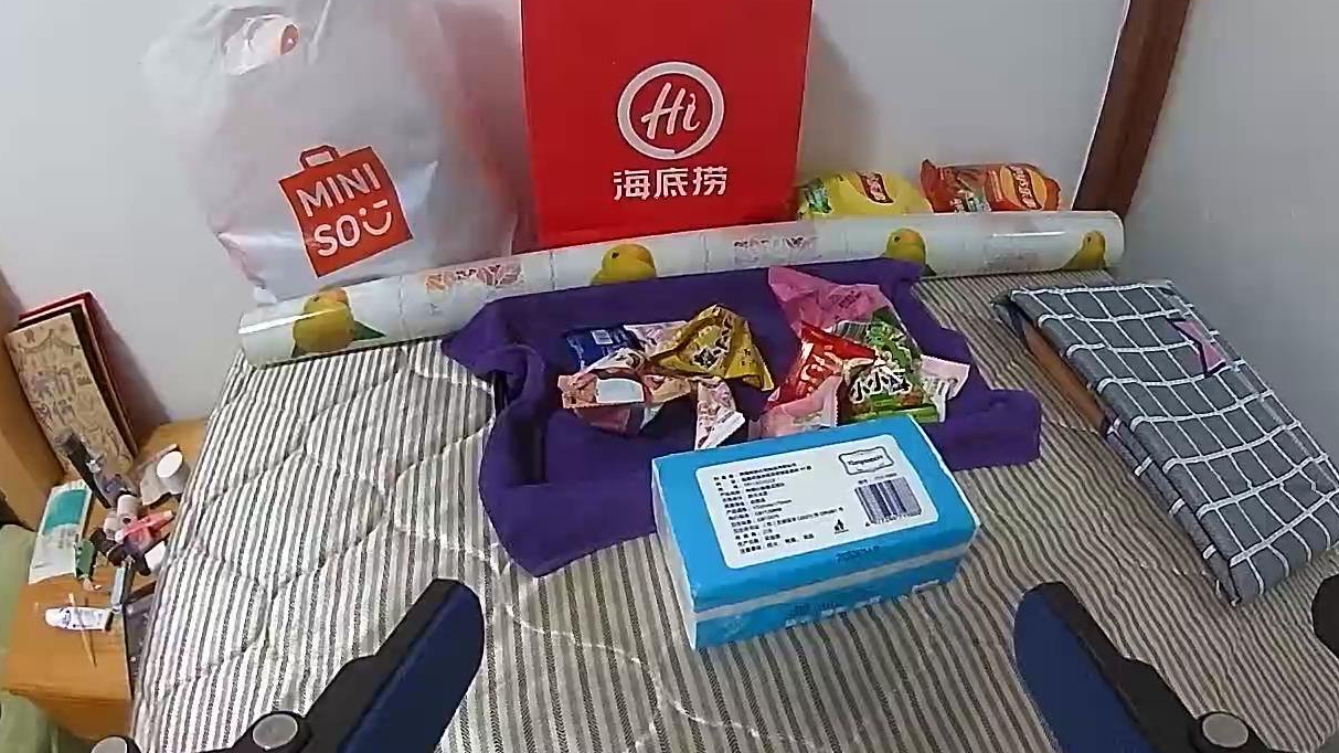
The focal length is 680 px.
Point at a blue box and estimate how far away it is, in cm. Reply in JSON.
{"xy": [806, 526], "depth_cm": 32.9}
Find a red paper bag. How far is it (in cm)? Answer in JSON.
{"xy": [659, 72], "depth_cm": 47.6}
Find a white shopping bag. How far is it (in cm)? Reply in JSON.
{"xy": [309, 97], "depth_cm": 36.4}
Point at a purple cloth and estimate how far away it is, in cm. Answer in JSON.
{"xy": [561, 486], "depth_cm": 36.2}
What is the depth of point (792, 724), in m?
0.306
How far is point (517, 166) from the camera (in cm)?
59.1
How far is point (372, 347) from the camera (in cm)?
49.5
